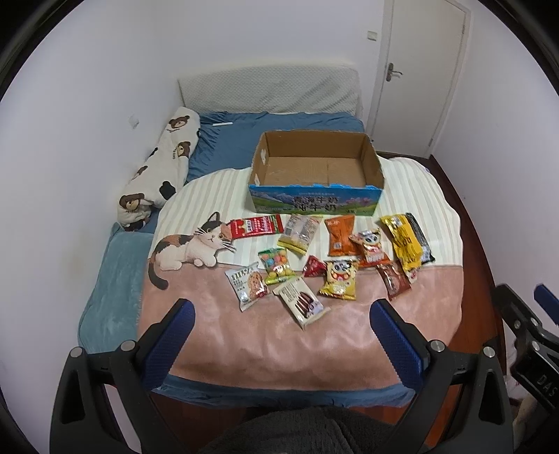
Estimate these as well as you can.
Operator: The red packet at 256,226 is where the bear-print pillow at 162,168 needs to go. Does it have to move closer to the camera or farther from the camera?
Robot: closer
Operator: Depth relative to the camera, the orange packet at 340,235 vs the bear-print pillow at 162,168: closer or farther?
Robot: closer
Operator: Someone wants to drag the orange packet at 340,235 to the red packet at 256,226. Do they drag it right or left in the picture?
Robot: left
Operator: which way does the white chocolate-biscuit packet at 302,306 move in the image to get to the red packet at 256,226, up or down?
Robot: up
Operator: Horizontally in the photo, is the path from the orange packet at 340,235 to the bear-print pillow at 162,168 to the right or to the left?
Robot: left
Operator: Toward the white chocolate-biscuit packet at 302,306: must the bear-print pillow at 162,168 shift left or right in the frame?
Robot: right
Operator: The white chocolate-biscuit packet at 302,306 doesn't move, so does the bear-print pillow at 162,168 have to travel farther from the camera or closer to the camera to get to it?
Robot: closer
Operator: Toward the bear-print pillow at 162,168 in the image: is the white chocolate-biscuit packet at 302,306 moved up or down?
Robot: up
